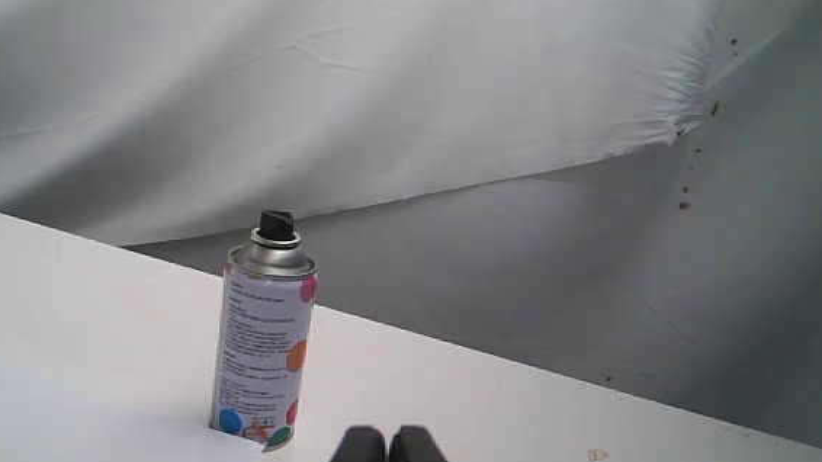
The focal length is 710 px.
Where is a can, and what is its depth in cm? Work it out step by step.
Position in the image: (263, 349)
Endpoints: (255, 441), (277, 211)
Apparent size = √((277 - 255)² + (441 - 211)²) = 231 px
Actual size ≈ 15.6 cm
Distance = focal length · actual size / apparent size = 710 · 15.6 / 231 = 47.9 cm
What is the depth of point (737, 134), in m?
0.883
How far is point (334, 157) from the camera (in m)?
0.983
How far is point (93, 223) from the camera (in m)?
1.121
